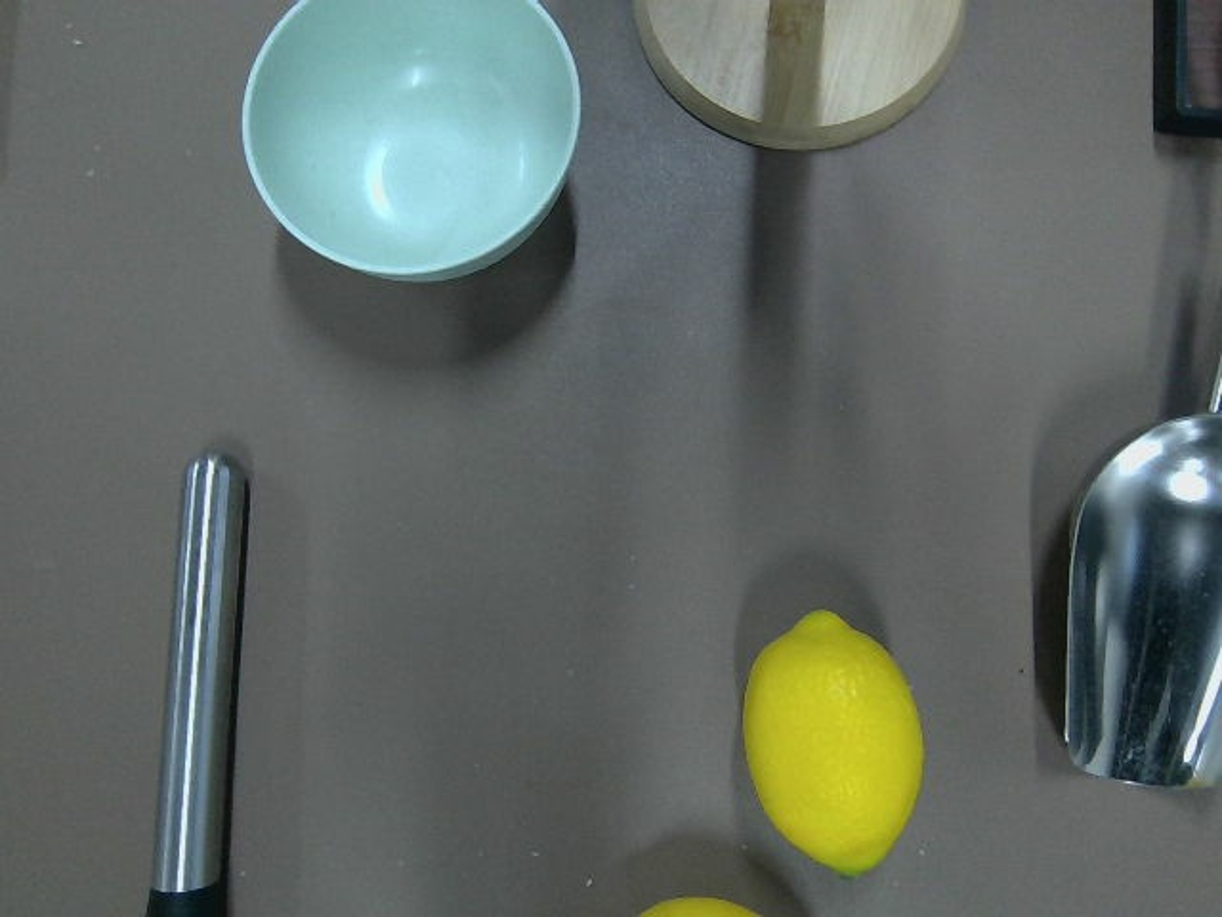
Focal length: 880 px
Input: In terms of distance to the camera, which is greater: the scoop at (1142, 667) or the lemon at (829, 707)?
Output: the scoop
